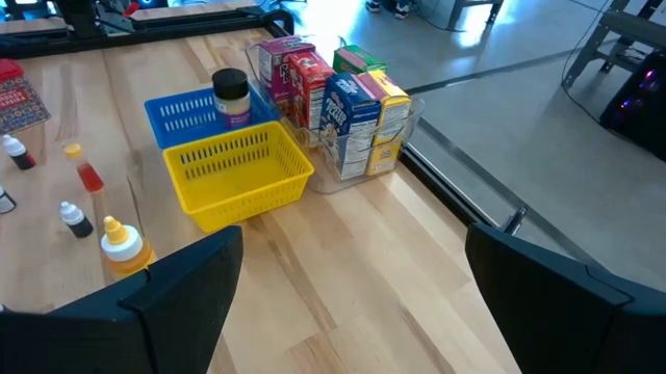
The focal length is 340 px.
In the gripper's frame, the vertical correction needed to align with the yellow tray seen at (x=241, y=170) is 0.09 metres down.
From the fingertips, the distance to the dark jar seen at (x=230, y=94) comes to 0.37 metres.
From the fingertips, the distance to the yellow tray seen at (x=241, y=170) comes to 0.38 metres.
